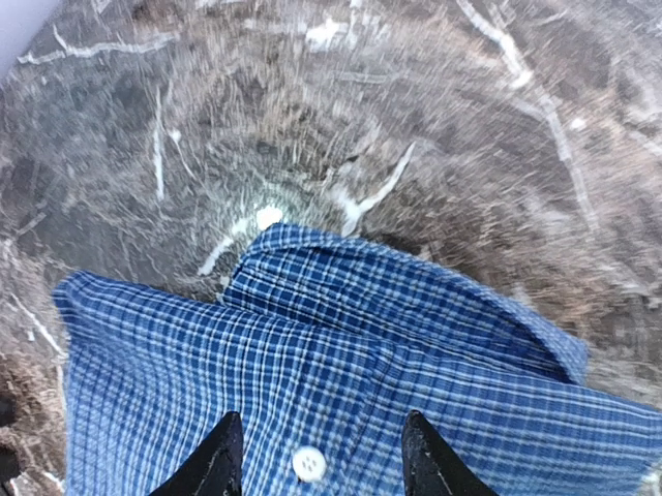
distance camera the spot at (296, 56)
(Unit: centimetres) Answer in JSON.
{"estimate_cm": 19.3}

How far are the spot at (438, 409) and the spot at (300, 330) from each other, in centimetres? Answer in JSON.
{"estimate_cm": 6.1}

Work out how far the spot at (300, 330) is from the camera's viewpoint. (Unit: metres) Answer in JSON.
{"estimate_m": 0.133}

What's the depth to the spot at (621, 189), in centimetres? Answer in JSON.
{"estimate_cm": 14.4}

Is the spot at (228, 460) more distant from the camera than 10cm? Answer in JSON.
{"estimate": false}

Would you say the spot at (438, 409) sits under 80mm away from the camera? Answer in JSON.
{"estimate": false}

